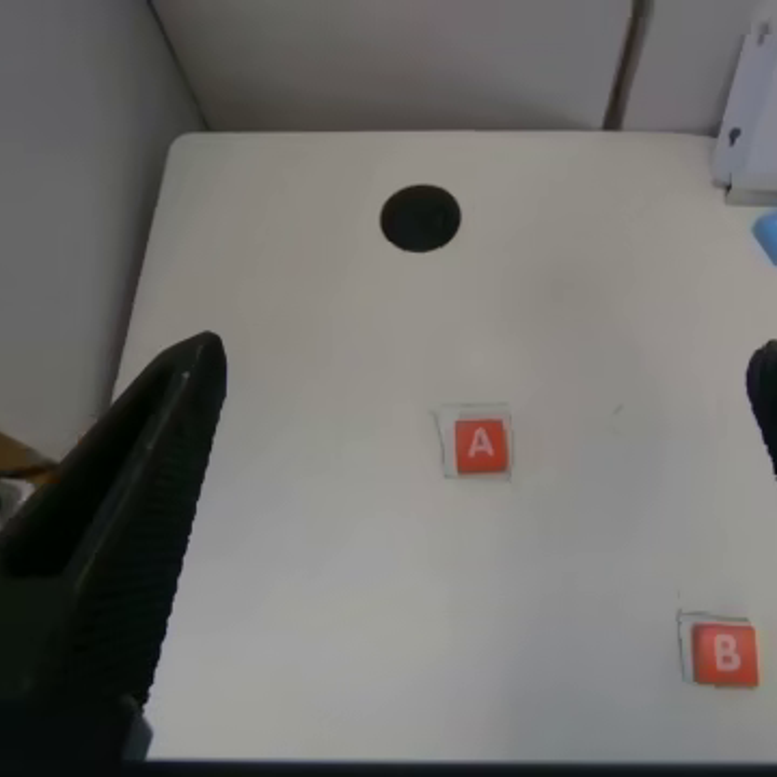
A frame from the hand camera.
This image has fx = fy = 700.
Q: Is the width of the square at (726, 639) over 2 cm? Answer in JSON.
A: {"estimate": true}
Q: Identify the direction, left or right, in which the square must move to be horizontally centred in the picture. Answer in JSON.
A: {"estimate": "left"}
